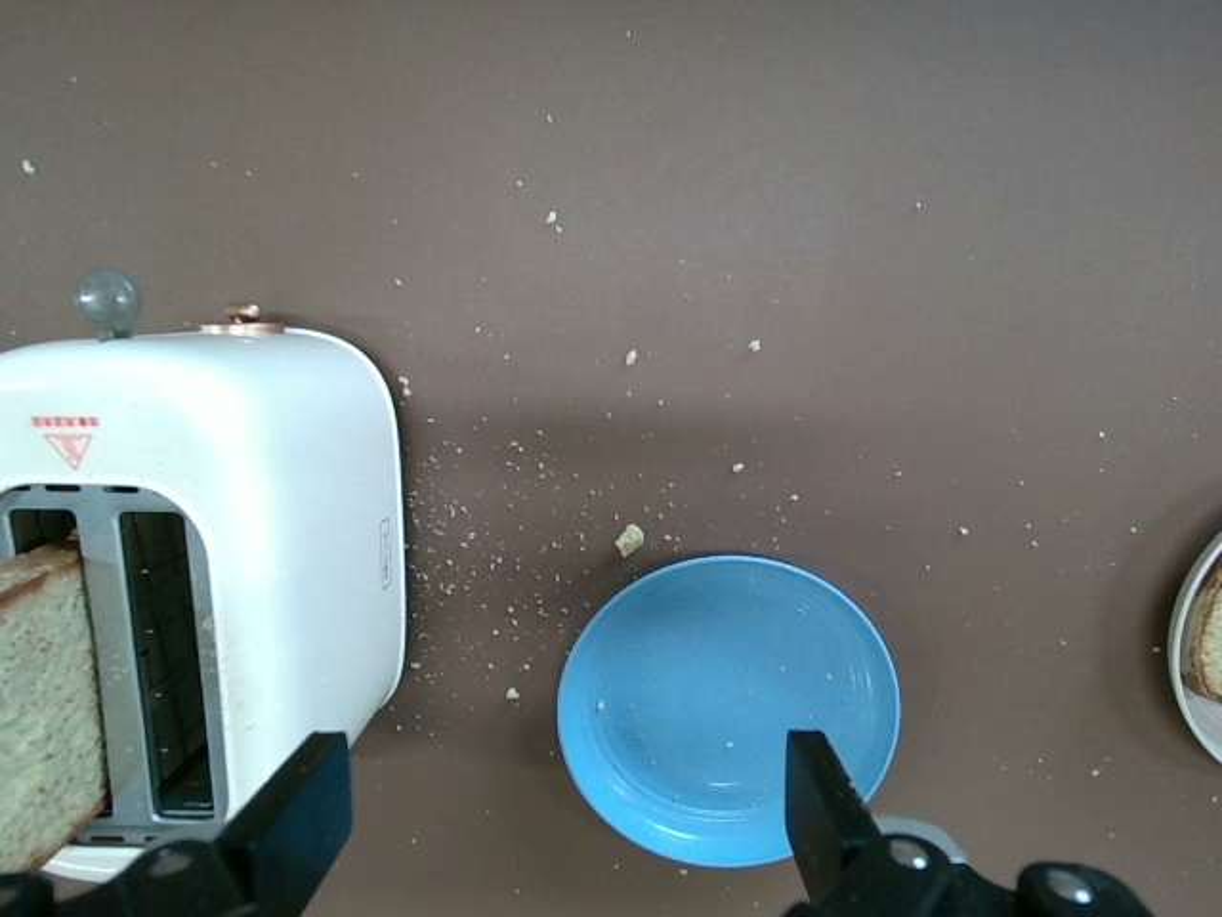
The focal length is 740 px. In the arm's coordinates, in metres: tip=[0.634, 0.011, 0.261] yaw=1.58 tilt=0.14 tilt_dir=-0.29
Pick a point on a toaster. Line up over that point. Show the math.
Toaster: at (289, 495)
Spot straight below the gripper: (617, 474)
Error right in the image ≈ -0.124 m
Error up in the image ≈ 0.024 m (measured parallel to the ground, though from here the point appears below the landing spot)
Image right, in the arm's axes = (cos(yaw), sin(yaw)) = (cos(1.58), sin(1.58)) = (-0.009, 1.000)
Image up, in the arm's axes = (-sin(yaw), cos(yaw)) = (-1.000, -0.009)
Move = error right × image right + error up × image up = -0.124 × (-0.009, 1.000) + 0.024 × (-1.000, -0.009) = (-0.023, -0.124) m
Goal = tip + move = (0.634, 0.011) + (-0.023, -0.124) = (0.611, -0.113) m
Distance to move = √((-0.023)² + (-0.124)²) = 0.126 m
Lined up to begin with (within 0.02 m)? 0.126 ≥ 0.02, so no
